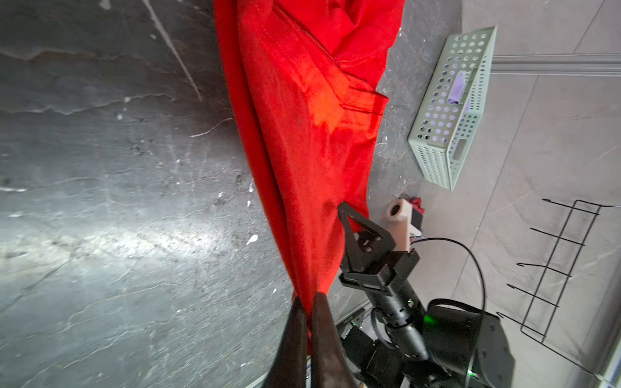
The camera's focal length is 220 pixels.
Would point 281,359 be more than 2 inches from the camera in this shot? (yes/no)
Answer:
Yes.
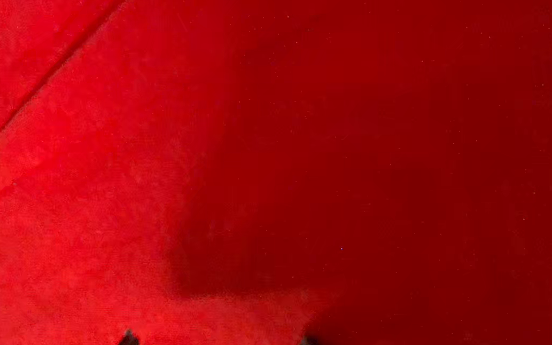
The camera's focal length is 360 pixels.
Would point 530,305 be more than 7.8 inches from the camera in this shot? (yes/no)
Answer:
No.
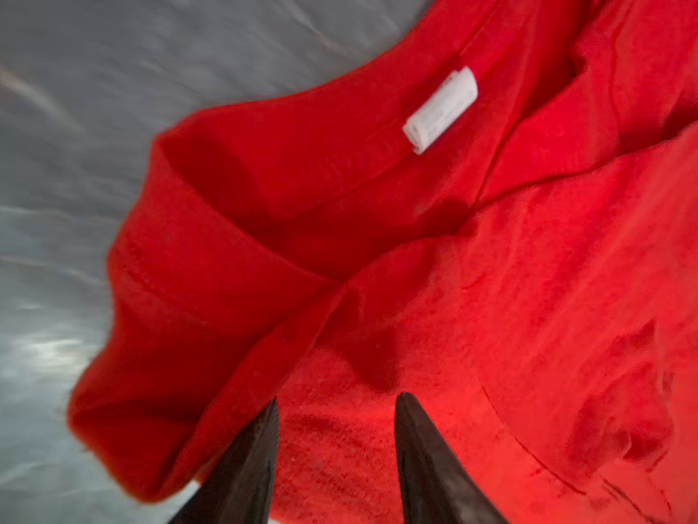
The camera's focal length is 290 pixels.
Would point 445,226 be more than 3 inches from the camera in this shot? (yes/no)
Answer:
Yes.
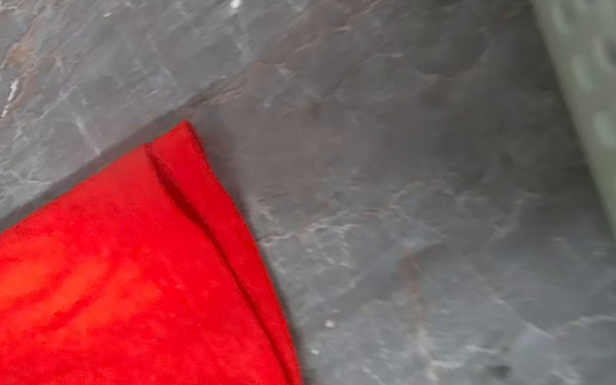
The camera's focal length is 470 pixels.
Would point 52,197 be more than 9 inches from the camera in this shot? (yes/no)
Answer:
No.
